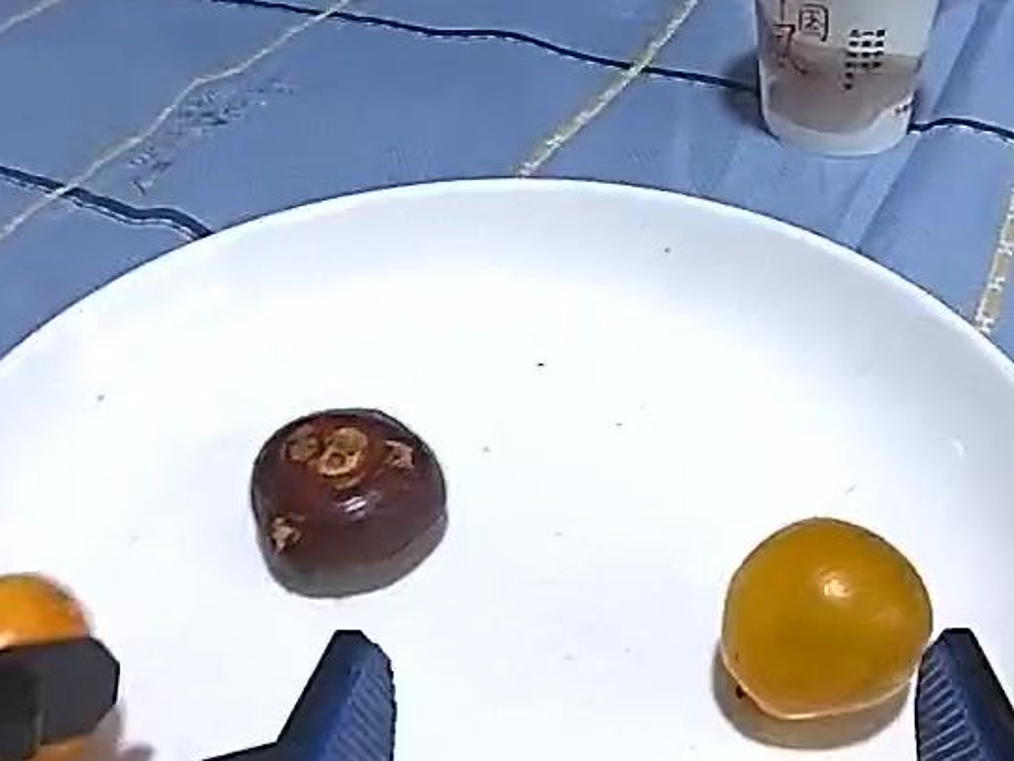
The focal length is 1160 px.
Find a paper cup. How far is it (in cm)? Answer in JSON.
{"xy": [851, 10], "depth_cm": 35.2}
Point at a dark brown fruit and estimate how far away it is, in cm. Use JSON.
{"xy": [349, 497], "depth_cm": 22.9}
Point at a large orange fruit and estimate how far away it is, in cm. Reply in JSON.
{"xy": [8, 615], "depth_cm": 17.6}
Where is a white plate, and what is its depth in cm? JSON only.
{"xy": [617, 306], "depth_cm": 29.7}
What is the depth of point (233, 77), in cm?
44.2
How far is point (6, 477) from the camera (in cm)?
23.4
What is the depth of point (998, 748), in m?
0.098
